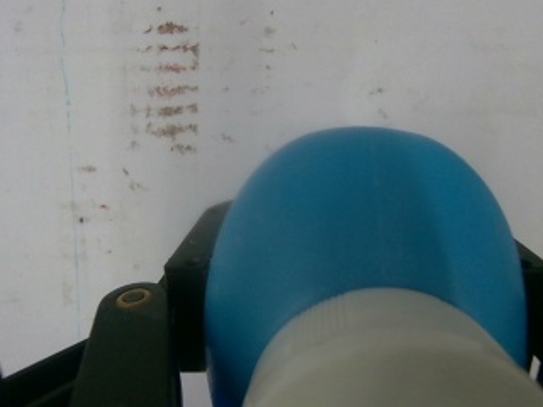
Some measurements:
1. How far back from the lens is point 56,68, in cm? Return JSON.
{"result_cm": 21.6}
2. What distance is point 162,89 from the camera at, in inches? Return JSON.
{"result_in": 8.3}
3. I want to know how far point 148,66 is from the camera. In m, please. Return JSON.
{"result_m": 0.210}
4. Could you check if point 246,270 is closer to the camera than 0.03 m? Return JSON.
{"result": false}
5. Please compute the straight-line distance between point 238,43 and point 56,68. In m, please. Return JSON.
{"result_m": 0.103}
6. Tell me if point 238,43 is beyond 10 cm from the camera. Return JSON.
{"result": true}
